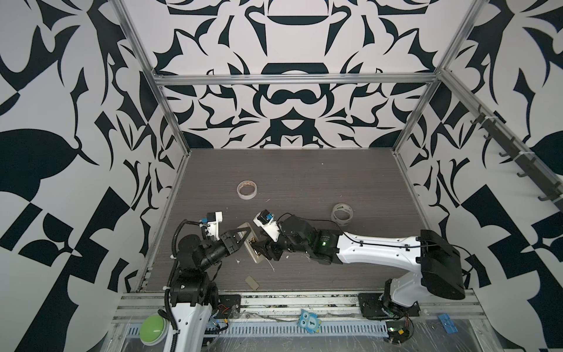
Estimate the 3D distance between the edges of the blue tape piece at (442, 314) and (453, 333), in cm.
5.4
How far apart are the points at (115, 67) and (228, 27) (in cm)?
41.0
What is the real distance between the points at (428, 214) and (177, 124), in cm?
129.1
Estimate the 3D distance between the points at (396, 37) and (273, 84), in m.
0.51
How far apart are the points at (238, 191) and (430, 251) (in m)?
0.76
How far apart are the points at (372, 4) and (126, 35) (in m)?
0.87
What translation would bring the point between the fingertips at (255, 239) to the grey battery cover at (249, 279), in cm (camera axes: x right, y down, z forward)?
-3.4, 17.4, 8.3
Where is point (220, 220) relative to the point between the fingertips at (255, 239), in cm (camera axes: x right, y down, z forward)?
-10.9, -6.8, -2.4
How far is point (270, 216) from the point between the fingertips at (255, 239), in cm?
14.7
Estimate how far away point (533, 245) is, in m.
0.60
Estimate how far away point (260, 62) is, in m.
0.90
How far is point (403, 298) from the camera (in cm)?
60.4
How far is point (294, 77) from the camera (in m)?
0.95
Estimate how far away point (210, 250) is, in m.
0.65
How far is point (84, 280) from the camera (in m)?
0.62
